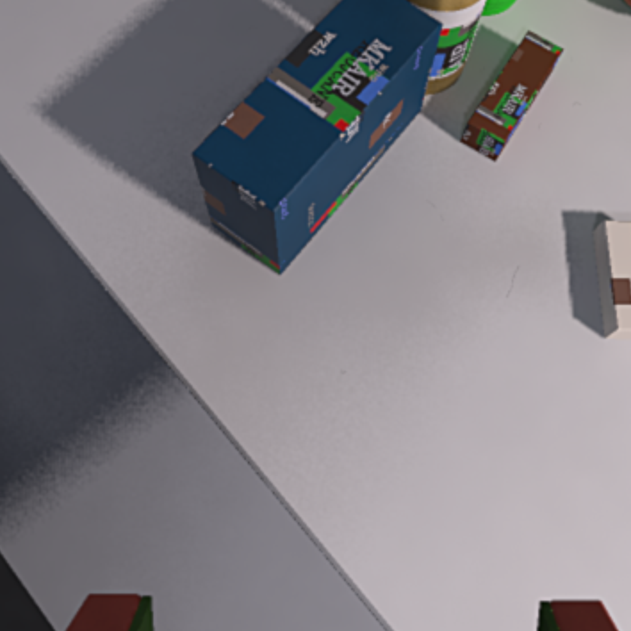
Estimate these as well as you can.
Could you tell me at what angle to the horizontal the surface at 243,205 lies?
90 deg
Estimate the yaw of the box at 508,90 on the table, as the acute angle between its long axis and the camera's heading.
31 deg
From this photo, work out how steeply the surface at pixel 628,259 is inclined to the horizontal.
0 deg
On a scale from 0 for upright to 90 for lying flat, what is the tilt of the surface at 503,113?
90 deg
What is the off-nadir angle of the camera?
17 deg
